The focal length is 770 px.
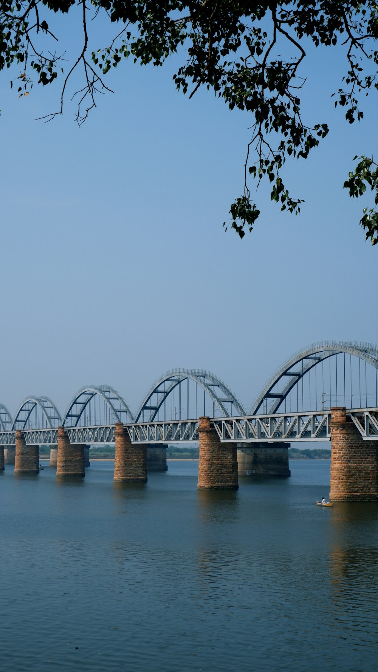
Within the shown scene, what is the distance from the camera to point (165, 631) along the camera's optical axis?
83.5ft

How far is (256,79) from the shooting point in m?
13.9

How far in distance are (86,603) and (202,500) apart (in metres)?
50.9

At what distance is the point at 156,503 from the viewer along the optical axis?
78.0 metres

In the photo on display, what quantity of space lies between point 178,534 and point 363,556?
14735mm

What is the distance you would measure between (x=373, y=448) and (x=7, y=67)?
5844cm

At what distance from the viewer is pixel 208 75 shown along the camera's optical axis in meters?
14.2

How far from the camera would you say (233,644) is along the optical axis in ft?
78.8

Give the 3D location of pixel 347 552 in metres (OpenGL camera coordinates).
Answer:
(8.72, -11.94, -42.53)

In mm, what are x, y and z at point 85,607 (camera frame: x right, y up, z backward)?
(-3863, -10128, -28828)

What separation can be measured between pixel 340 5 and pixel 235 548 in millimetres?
35183

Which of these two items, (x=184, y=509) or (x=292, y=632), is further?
(x=184, y=509)

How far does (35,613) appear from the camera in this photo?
2761 centimetres

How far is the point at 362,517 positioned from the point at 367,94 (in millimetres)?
47866

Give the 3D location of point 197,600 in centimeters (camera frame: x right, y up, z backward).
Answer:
(33, -1037, -3027)

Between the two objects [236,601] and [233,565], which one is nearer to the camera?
[236,601]

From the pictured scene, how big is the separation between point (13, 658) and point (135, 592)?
984cm

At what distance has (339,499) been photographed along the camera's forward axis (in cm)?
6656

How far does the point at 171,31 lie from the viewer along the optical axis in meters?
14.9

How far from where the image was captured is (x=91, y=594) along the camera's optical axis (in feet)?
102

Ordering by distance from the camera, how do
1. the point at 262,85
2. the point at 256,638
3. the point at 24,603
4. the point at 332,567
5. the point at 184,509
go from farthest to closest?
1. the point at 184,509
2. the point at 332,567
3. the point at 24,603
4. the point at 256,638
5. the point at 262,85

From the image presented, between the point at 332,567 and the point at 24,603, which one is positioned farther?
the point at 332,567

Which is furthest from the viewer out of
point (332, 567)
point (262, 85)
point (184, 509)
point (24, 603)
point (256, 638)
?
point (184, 509)
